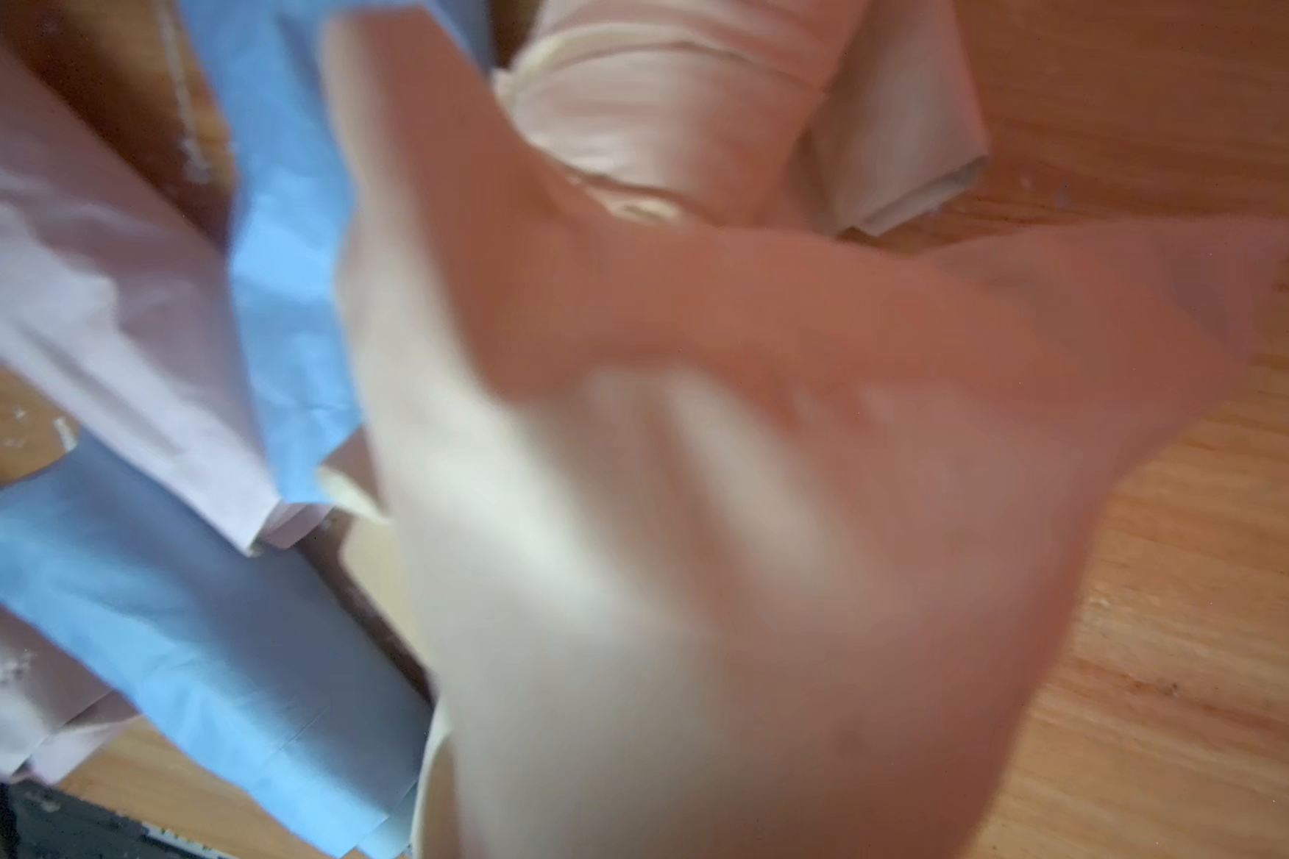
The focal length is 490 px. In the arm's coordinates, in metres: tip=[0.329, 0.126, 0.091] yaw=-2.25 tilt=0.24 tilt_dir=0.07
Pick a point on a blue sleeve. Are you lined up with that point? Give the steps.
Blue sleeve: pixel (214, 635)
Where the gripper would land: (732, 522)
Gap right in the image ~ -0.167 m
Gap up in the image ~ -0.032 m
Image right, in the arm's axes = (cos(yaw), sin(yaw)) = (cos(-2.25), sin(-2.25)) = (-0.628, -0.778)
Image up, in the arm's axes = (-sin(yaw), cos(yaw)) = (0.778, -0.628)
Move = gap right * image right + gap up * image up = -0.167 * (-0.628, -0.778) + (-0.032) * (0.778, -0.628) = (0.080, 0.150) m
New position = tip + move = (0.329, 0.126) + (0.080, 0.150) = (0.409, 0.276) m
Length of the move = sqrt(0.080**2 + 0.150**2) = 0.170 m
Lined up (within 0.02 m)? 0.170 >= 0.02, so no
